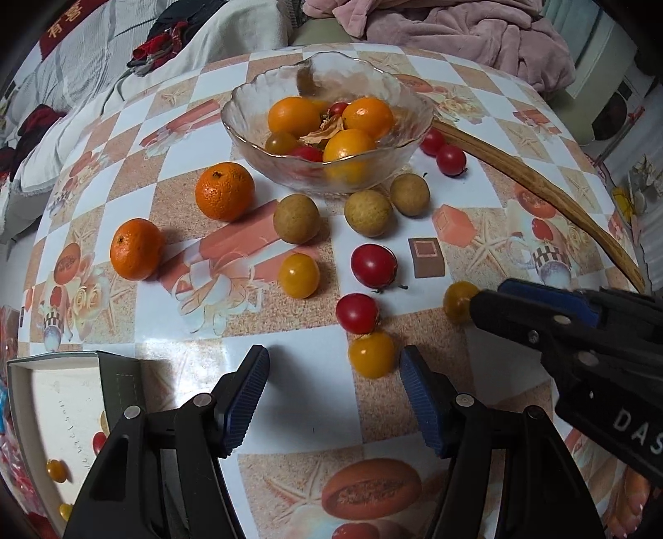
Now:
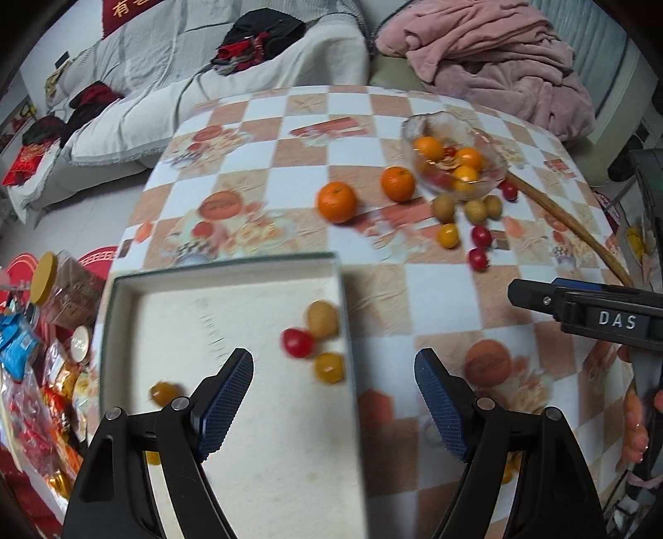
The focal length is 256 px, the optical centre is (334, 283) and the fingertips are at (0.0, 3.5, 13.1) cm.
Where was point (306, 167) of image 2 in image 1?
[136, 191]
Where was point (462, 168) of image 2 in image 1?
[341, 135]
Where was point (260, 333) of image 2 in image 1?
[90, 424]
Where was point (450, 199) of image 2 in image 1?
[311, 197]
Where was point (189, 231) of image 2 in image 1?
[49, 300]
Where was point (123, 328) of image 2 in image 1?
[28, 401]
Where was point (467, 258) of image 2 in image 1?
[337, 312]
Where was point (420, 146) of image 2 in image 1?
[276, 114]
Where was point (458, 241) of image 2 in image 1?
[320, 281]
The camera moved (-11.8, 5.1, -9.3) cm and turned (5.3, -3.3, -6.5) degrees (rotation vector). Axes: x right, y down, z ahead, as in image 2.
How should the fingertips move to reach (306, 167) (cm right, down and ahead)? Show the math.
In image 1: (136, 191)
Lens distortion: too large to triangulate
Depth by eye ~ 26.8 cm
Right of the camera ~ -3.1 cm
Down from the camera ~ -13.1 cm
Offset = (right, down, depth) - fingertips = (-3.1, -13.1, 26.8) - (0.0, 3.5, 13.1) = (-3.1, -16.6, 13.7) cm
Is that point where the fingertips would close? no
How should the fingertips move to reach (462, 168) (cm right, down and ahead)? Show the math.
In image 1: (341, 135)
Lens distortion: too large to triangulate
Depth by eye ~ 22.8 cm
Right of the camera ~ 13.7 cm
Down from the camera ~ -12.2 cm
Offset = (right, down, depth) - fingertips = (13.7, -12.2, 22.8) - (0.0, 3.5, 13.1) = (13.7, -15.7, 9.7) cm
Is that point where the fingertips would close? no
